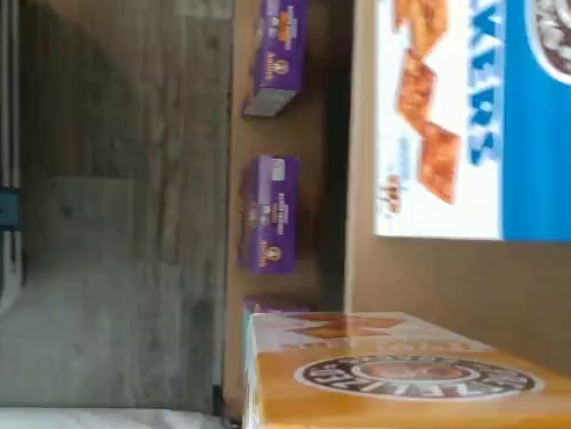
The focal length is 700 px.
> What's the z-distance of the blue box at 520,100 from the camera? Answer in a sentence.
From where the picture was taken, the blue box at 520,100 is about 8.6 inches away.
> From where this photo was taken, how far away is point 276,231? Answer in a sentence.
Point 276,231 appears at a camera distance of 31.8 inches.
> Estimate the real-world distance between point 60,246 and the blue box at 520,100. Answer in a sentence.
distance from point 60,246 to the blue box at 520,100 is roughly 35.8 inches
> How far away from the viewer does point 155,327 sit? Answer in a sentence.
The camera sees point 155,327 at a depth of 41.4 inches.
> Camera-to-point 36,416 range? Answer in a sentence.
Along the camera's viewing axis, point 36,416 is 38.7 inches out.
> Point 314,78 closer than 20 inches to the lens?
no
